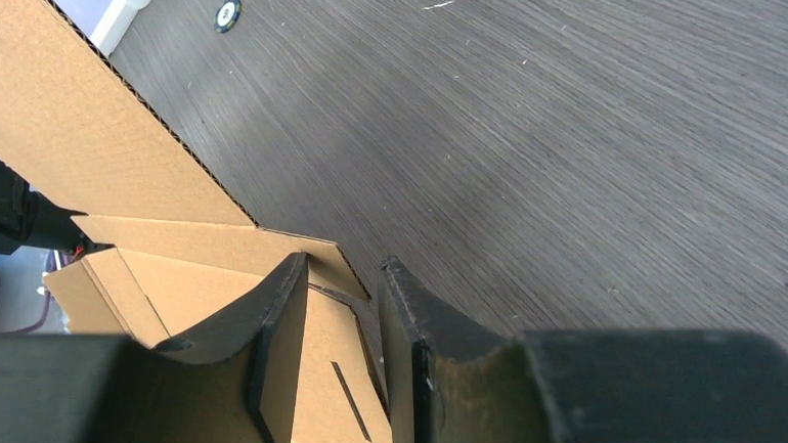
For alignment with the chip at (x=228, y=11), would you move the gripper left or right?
That's left.
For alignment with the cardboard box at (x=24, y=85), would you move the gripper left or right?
That's left.
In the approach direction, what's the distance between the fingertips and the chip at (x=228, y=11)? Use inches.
Around 14.8 inches to go.
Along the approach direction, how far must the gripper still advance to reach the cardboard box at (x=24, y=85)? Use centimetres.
Approx. 5.4 centimetres.
